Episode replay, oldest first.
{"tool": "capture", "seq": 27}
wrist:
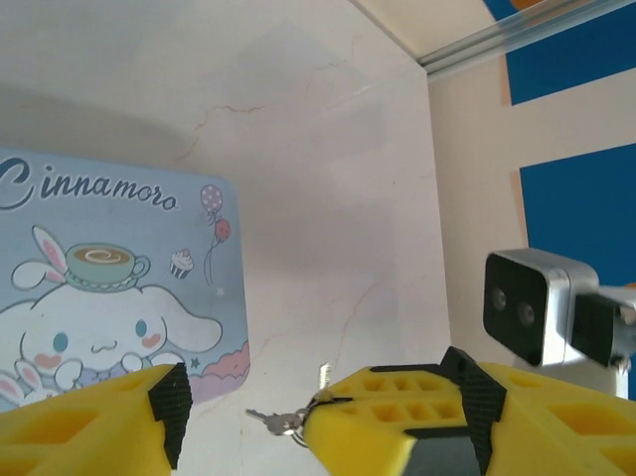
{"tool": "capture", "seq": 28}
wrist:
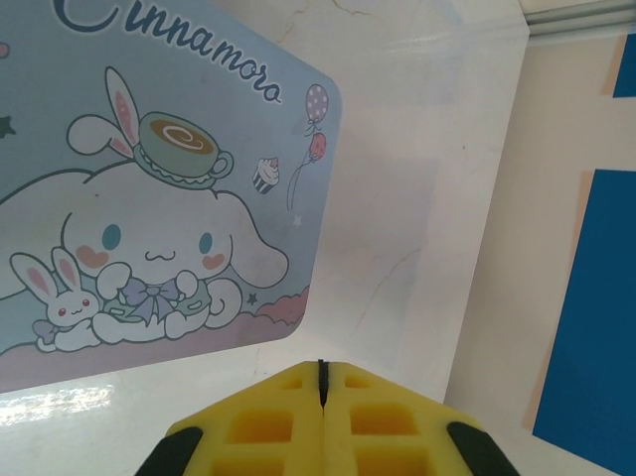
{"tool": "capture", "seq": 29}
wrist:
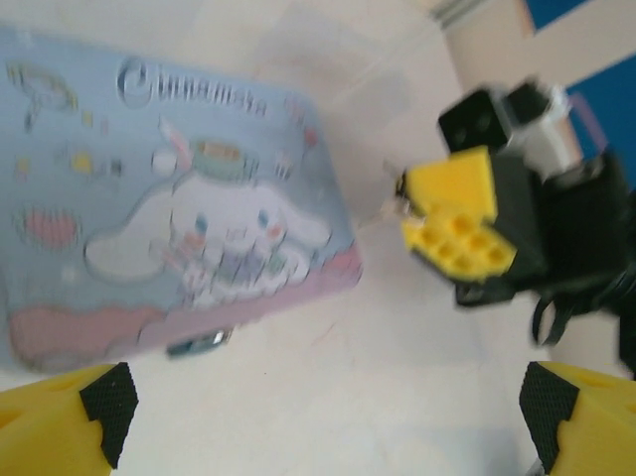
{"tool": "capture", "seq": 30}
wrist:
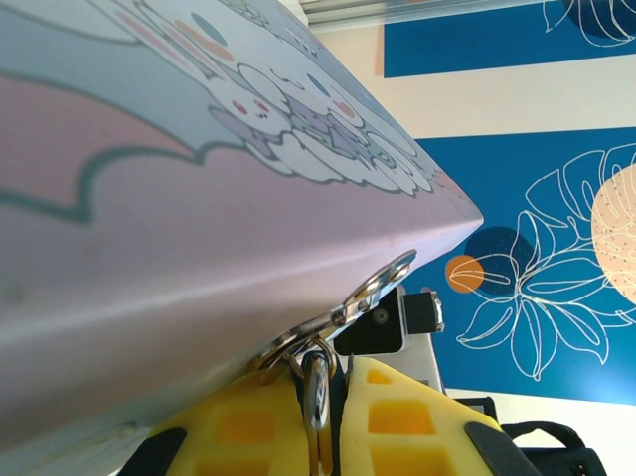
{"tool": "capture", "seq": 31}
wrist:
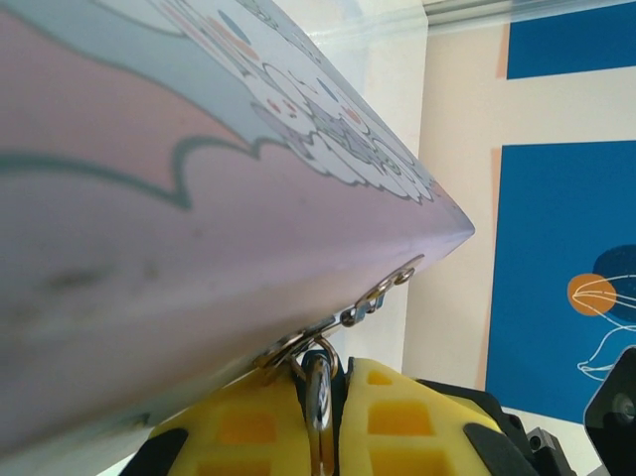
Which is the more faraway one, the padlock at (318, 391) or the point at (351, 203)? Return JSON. {"estimate": "point at (351, 203)"}
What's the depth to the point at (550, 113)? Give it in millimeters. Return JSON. {"estimate_mm": 610}
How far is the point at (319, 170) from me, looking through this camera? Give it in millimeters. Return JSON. {"estimate_mm": 93}
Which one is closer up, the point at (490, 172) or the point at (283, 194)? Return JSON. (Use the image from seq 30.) {"estimate": "point at (283, 194)"}
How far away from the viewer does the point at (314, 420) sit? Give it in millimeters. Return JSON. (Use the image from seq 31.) {"estimate_mm": 65}
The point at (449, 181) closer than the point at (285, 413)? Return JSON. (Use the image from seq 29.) {"estimate": true}
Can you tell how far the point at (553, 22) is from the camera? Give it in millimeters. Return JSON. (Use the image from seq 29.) {"estimate_mm": 634}
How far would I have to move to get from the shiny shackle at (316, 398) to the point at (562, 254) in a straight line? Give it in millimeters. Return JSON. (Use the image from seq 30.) {"estimate_mm": 649}
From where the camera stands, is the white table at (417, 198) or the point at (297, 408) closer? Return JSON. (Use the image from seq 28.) {"estimate": "point at (297, 408)"}
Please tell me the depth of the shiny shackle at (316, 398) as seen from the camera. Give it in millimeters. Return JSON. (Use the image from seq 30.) {"estimate_mm": 69}
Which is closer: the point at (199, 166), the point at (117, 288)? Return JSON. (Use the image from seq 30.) {"estimate": "point at (117, 288)"}
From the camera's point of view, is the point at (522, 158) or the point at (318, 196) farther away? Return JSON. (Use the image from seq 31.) {"estimate": "point at (522, 158)"}
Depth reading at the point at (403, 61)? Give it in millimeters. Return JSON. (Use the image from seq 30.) {"estimate_mm": 675}
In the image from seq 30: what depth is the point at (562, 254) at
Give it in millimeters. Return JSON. {"estimate_mm": 598}
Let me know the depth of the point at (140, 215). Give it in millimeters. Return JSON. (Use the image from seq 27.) {"estimate_mm": 199}
